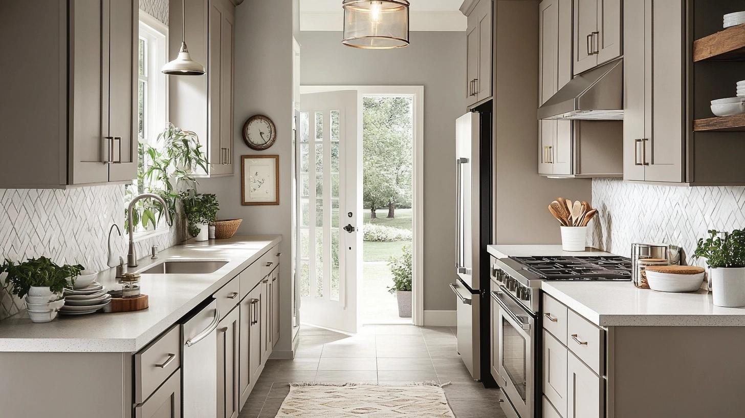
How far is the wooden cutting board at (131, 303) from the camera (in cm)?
227.7
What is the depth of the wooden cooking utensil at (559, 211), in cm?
402.0
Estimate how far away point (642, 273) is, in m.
2.752
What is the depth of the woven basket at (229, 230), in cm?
468.0
